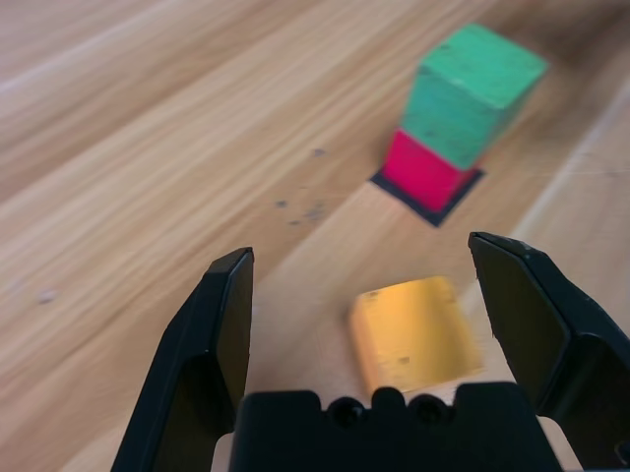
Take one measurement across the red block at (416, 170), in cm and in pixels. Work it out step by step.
Physical span ≈ 4.1 cm
Opposite edges: (388, 155), (455, 191)
Apparent span = √((455 - 388)² + (191 - 155)²) = 76 px
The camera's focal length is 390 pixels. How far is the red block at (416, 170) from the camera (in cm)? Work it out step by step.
Depth = focal length · physical span / apparent span = 390 · 4.1 / 76 = 21.0 cm
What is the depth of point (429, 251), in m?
0.21
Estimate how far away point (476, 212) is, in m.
0.22
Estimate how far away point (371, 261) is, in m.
0.20
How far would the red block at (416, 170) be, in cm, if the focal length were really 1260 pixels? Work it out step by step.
Depth = focal length · physical span / apparent span = 1260 · 4.1 / 76 = 68.0 cm
